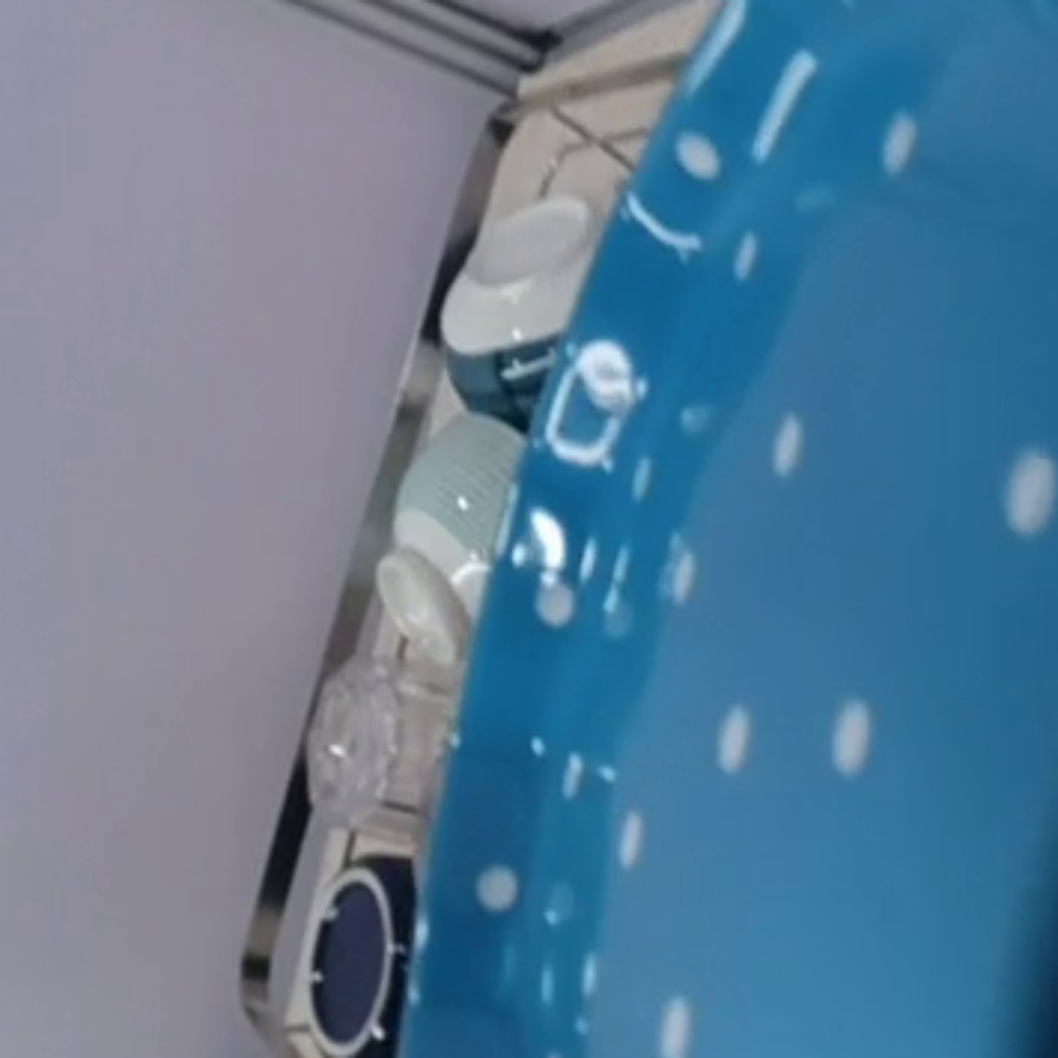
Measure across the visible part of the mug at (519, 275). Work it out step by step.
Real span ≈ 8.9 cm
Edge pixels: (471, 407), (549, 198)
Span in the image = √((549 − 471)² + (407 − 198)²) = 223 px
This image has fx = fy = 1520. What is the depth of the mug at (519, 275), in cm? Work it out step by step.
Depth = focal length × real span / span in the image = 1520 × 8.9 / 223 = 60.7 cm
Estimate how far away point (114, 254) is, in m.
0.85
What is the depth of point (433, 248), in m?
0.99
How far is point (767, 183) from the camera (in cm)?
20.9
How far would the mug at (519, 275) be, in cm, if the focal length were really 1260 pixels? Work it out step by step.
Depth = focal length × real span / span in the image = 1260 × 8.9 / 223 = 50.3 cm
